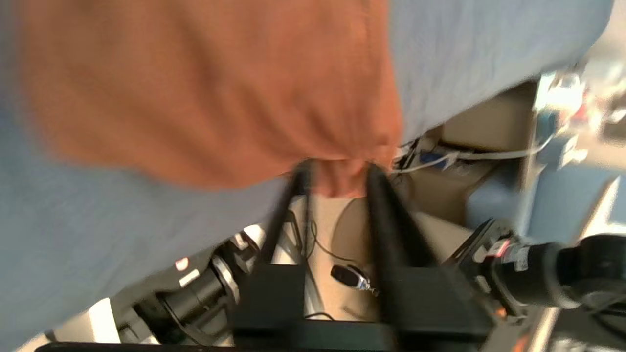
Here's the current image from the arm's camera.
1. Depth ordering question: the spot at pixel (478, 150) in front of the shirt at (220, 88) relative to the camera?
no
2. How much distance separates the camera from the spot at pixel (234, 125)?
21 centimetres
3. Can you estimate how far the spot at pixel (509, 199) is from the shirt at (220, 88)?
133 centimetres
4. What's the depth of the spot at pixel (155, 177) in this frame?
23 centimetres
